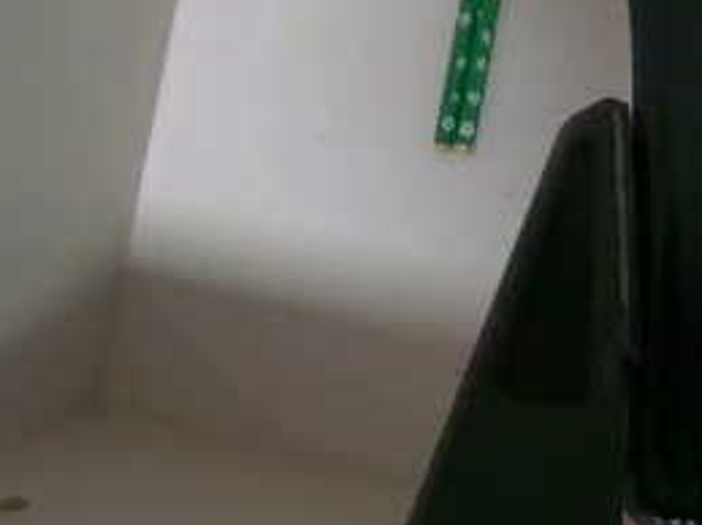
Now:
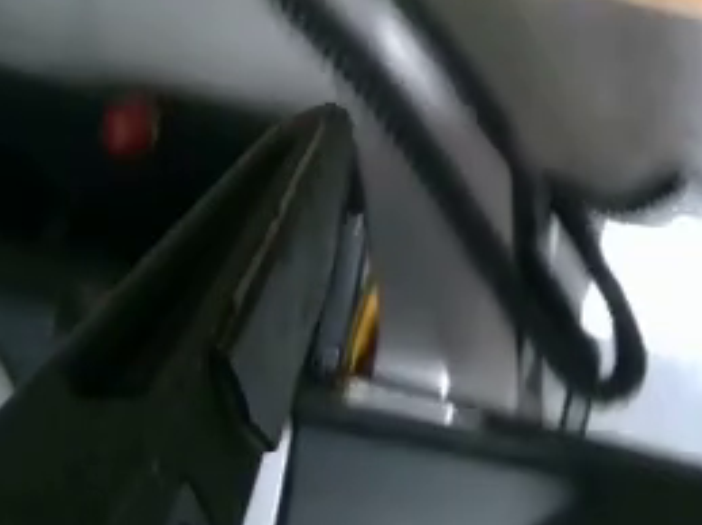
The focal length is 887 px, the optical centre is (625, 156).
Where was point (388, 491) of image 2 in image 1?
out of view
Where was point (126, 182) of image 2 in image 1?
out of view
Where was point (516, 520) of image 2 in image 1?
out of view
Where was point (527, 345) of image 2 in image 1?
out of view
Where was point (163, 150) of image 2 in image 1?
out of view
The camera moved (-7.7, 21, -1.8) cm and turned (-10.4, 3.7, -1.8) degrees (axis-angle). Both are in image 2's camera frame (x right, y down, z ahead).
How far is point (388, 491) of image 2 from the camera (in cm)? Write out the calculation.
Same point in image 1: out of view, so can't triangulate
Estimated depth ≈ 31.4 cm
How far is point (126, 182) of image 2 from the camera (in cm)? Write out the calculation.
Same point in image 1: out of view, so can't triangulate
Estimated depth ≈ 51.1 cm
